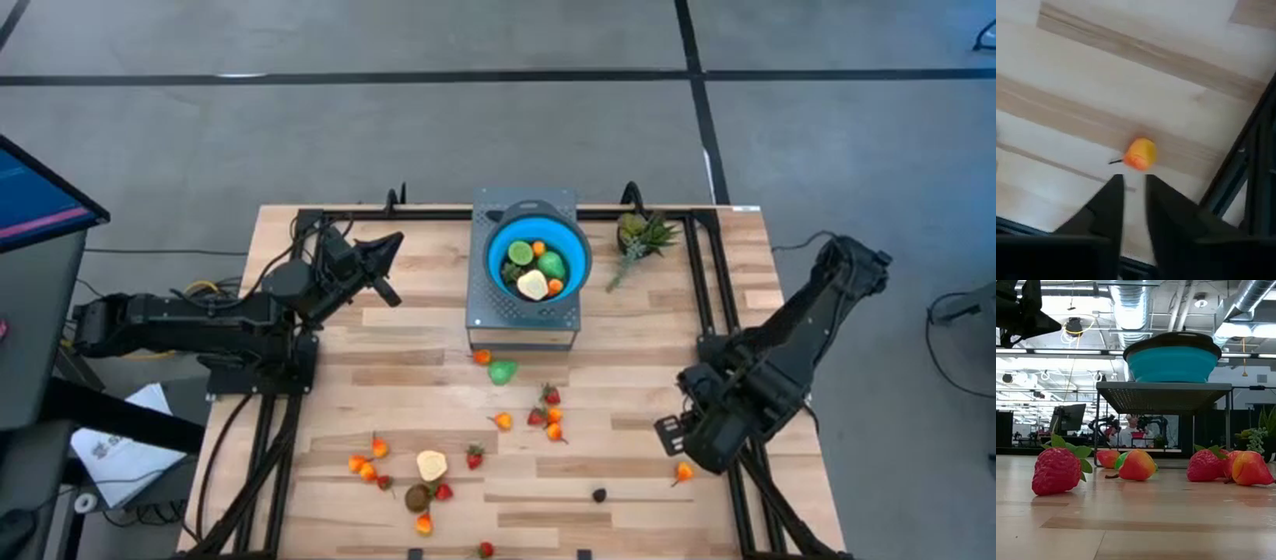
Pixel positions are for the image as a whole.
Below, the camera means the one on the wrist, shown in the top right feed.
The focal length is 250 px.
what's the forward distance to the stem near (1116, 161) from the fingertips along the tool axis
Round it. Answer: 15 centimetres
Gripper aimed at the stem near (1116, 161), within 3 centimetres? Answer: no
